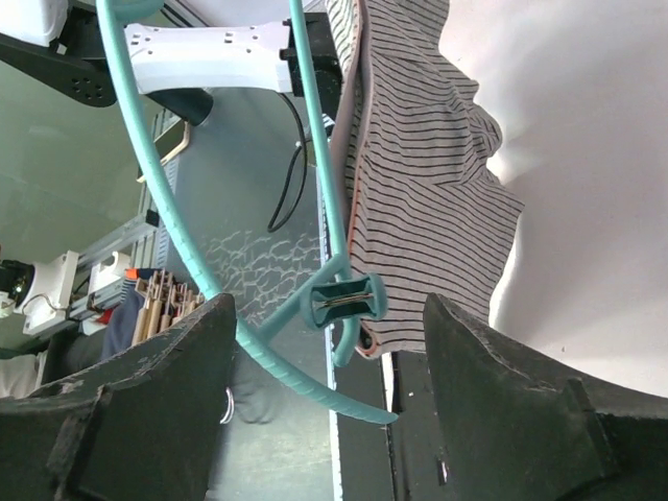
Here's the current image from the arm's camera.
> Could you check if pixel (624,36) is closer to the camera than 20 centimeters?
No.
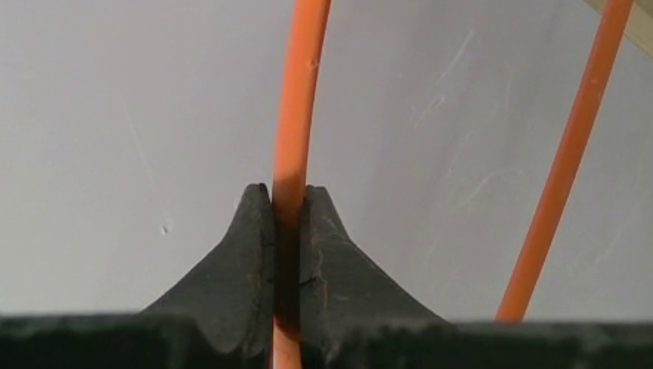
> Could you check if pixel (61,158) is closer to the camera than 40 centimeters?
Yes.
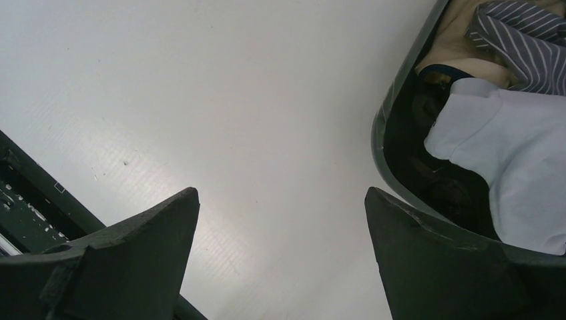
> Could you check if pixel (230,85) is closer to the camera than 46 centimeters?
Yes.
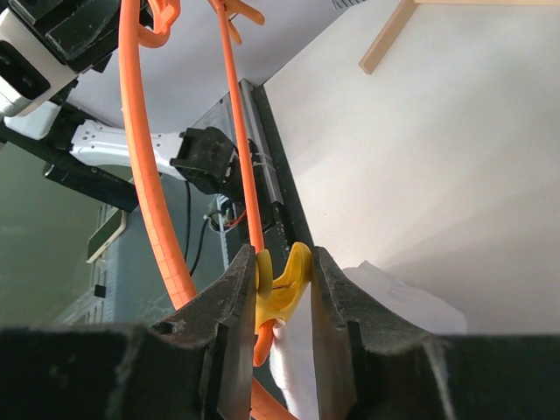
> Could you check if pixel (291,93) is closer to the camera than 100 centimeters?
Yes.
